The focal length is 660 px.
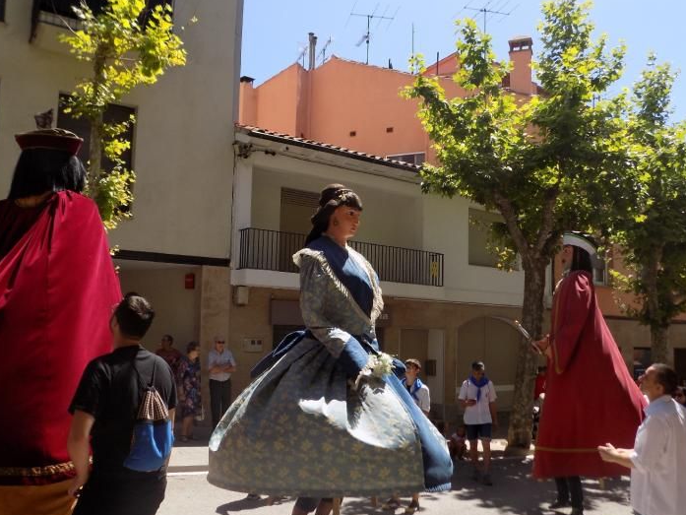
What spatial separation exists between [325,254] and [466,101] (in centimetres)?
764

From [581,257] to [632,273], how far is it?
683 inches

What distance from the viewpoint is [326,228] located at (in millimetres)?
4408

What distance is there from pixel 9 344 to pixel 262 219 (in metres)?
11.9

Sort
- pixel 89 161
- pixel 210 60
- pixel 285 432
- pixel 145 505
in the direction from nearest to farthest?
pixel 145 505 → pixel 285 432 → pixel 89 161 → pixel 210 60

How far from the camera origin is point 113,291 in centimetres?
383

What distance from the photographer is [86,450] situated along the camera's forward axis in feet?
8.89

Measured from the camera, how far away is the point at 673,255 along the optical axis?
13.5 metres

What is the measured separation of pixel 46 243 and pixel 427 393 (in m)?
5.71

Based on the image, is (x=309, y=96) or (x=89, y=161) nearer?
(x=89, y=161)

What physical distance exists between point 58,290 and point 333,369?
1617 mm

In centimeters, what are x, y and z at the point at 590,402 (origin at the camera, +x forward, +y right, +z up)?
(581, 215, -126)

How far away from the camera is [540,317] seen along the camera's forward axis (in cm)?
1105

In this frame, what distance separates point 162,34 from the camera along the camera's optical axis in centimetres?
880

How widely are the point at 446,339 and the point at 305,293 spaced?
1346cm

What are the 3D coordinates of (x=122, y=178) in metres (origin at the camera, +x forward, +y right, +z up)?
(8.65, -2.91, 1.04)

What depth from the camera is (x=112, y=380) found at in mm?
2805

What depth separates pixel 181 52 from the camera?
933 cm

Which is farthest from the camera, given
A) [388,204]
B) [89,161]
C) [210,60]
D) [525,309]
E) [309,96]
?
[309,96]

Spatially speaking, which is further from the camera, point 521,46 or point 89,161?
point 521,46

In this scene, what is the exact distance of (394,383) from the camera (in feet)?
13.1

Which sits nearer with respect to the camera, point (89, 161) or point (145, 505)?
point (145, 505)

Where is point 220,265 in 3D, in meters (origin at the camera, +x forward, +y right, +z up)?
(13.07, -2.43, -0.16)
